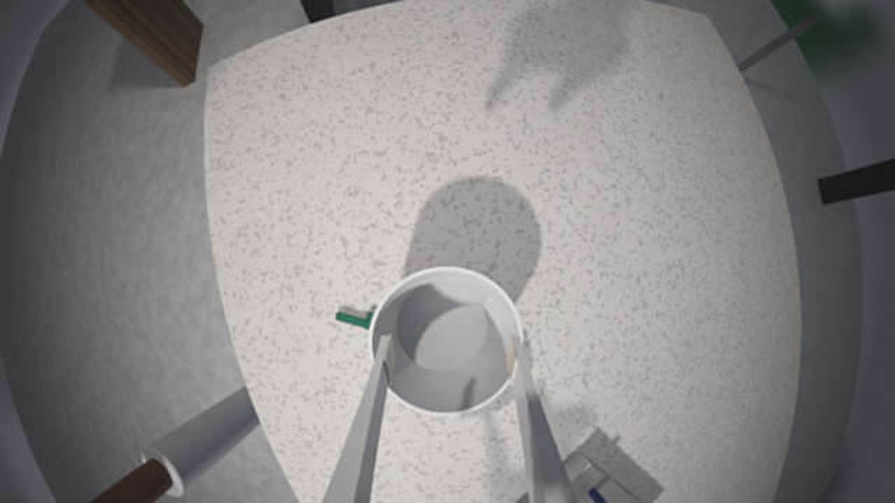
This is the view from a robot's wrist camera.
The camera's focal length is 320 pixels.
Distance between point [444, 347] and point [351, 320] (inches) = 3.8
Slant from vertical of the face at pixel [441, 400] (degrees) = 6
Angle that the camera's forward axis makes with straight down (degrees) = 5
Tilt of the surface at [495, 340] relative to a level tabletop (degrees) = 80
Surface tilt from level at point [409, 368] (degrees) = 79
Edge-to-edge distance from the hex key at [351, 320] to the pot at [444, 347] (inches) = 0.7
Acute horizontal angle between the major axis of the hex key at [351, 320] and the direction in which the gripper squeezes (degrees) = 13
